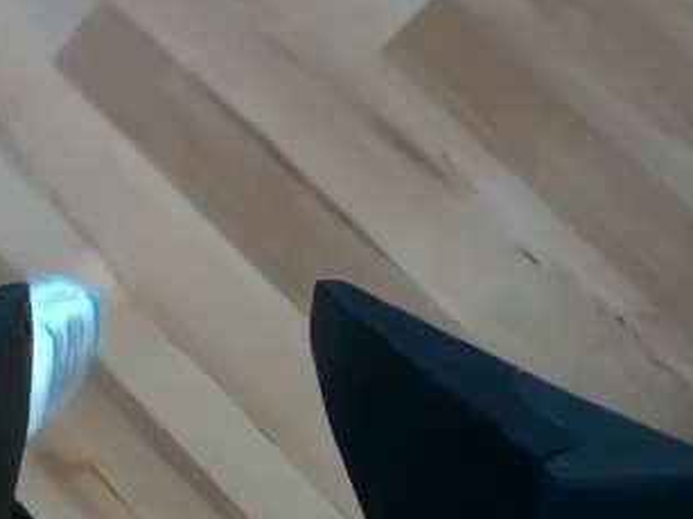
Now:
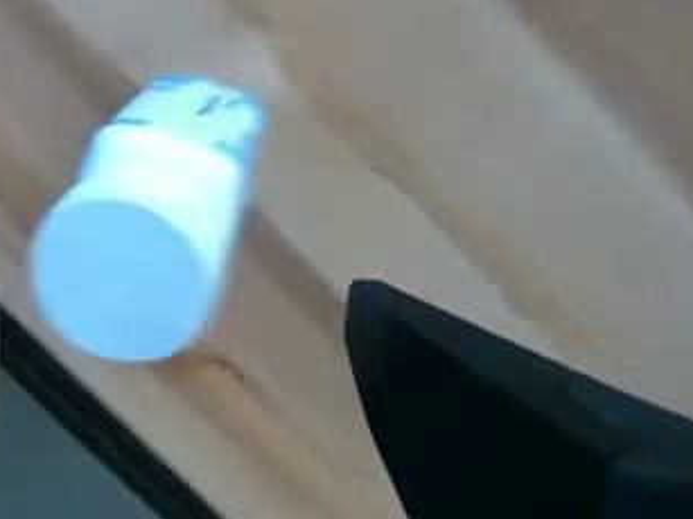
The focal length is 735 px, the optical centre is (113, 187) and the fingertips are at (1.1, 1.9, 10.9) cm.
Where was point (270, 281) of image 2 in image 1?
[117, 413]
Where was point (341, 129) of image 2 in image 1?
[149, 312]
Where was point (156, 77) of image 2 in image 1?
[36, 274]
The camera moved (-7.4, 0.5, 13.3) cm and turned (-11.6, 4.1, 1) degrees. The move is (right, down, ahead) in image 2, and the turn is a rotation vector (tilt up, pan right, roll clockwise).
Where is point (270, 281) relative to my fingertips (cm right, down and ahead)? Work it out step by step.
Match in image 1: (117, 413)
Lens distortion: small
Corrected for the turn = (117, 413) rotated by (11.6, -4.1, -1) degrees = (68, 258)
Shift in x = 68 − 270 = -202 px
Pixels from centre = 68 − 113 = -45 px
Depth = (focal length × move right − pixels from centre × move ahead) / shift = (735 × (-7.4) − (-45) × 13.3) / (-202) = (-5439 − (-598.5)) / (-202) = -4840.5 / (-202) = 24.0 cm
Right of the camera = (x − centre x) × depth / focal length = (270 − 113) × 24.0 / 735 = 5.1 cm
Down from the camera = (y − centre y) × depth / focal length = (281 − 187) × 24.0 / 735 = 3.1 cm
Offset = (right, down, depth) − fingertips = (5.1, 3.1, 24.0) − (1.1, 1.9, 10.9) = (4.0, 1.2, 13.1) cm
Between the fingers? no
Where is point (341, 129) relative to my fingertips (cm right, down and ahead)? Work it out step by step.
Match in image 1: (149, 312)
Lens distortion: small
Corrected for the turn = (149, 312) rotated by (11.6, -4.1, -1) degrees = (97, 162)
Shift in x = 97 − 341 = -244 px
Pixels from centre = 97 − 113 = -16 px
Depth = (focal length × move right − pixels from centre × move ahead) / shift = (735 × (-7.4) − (-16) × 13.3) / (-244) = (-5439 − (-212.8)) / (-244) = -5226.2 / (-244) = 21.4 cm
Right of the camera = (x − centre x) × depth / focal length = (341 − 113) × 21.4 / 735 = 6.6 cm
Down from the camera = (y − centre y) × depth / focal length = (129 − 187) × 21.4 / 735 = -1.7 cm
Offset = (right, down, depth) − fingertips = (6.6, -1.7, 21.4) − (1.1, 1.9, 10.9) = (5.5, -3.6, 10.5) cm
Between the fingers? no
